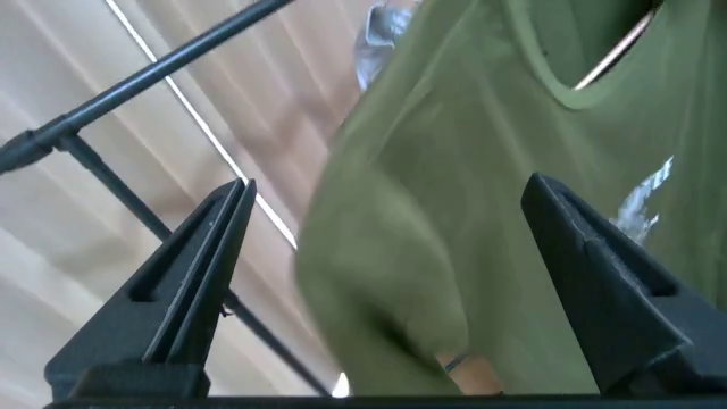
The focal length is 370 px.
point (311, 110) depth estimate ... 80.5 cm
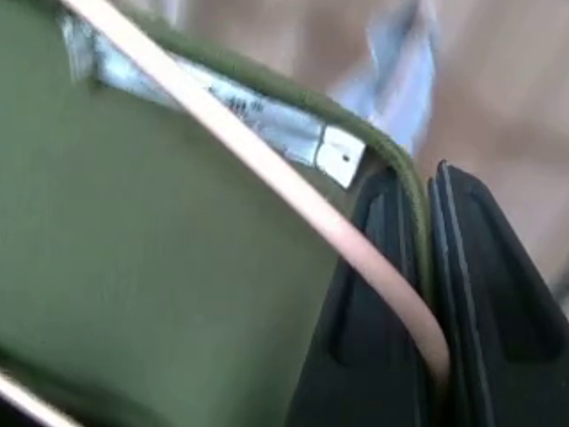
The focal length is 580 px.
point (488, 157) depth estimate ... 74.5 cm
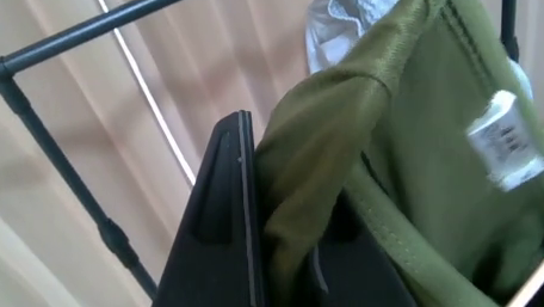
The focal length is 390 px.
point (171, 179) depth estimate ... 84.2 cm
